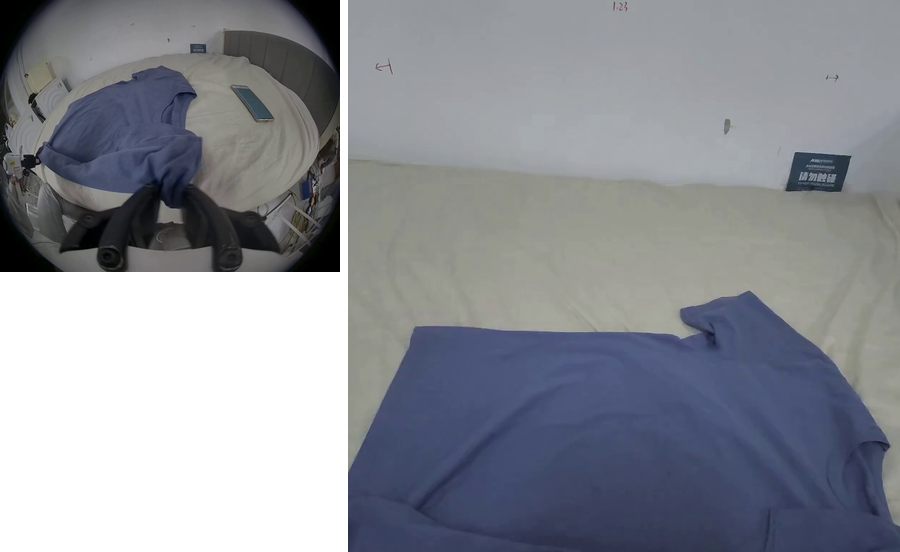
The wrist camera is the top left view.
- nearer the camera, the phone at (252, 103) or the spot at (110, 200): the spot at (110, 200)
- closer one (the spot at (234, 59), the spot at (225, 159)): the spot at (225, 159)
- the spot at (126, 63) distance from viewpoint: 0.88 meters
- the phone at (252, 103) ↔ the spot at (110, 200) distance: 0.39 meters
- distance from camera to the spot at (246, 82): 0.27 meters
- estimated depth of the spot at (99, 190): 0.13 meters
